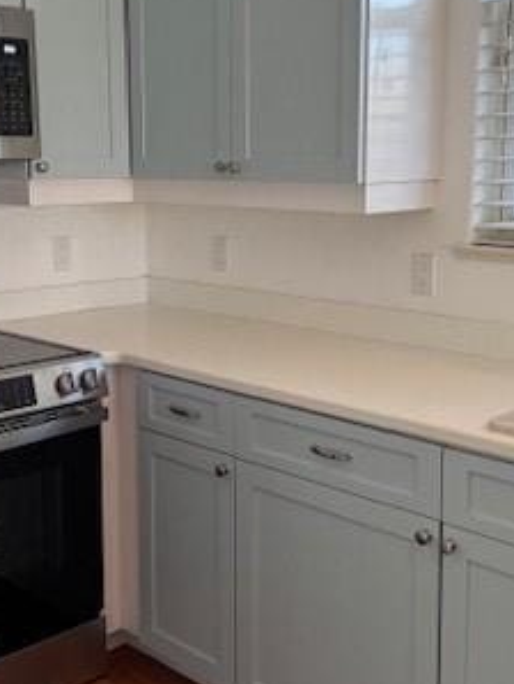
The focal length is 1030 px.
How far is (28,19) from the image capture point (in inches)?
107

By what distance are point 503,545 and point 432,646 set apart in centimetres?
31

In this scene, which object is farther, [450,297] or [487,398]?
[450,297]

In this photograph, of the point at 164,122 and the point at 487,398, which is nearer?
the point at 487,398

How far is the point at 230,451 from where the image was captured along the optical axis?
2.49 metres

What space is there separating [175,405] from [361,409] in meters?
0.63

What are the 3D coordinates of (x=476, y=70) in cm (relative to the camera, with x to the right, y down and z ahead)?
(54, -68, 255)

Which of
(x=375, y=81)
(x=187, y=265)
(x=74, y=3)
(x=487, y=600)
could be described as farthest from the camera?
(x=187, y=265)

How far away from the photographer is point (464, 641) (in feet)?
6.84

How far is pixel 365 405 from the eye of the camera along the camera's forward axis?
217 centimetres

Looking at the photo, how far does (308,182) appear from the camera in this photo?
2.56 m

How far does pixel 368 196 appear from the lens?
8.19 ft

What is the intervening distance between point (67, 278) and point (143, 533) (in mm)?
933

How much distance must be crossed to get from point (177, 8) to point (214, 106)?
0.31 m

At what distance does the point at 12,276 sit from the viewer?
3163 millimetres

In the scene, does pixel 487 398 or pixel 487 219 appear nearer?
pixel 487 398

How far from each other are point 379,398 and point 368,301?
0.69 metres

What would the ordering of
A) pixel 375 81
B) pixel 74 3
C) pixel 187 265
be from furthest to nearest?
pixel 187 265 > pixel 74 3 > pixel 375 81

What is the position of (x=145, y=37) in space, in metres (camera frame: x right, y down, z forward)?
(-0.32, -0.87, 2.91)

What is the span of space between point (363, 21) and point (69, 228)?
1.33 meters

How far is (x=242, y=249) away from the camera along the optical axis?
320 centimetres

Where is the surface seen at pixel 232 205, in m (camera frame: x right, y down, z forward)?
(-0.07, -0.38, 2.84)

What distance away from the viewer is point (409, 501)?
2.12m
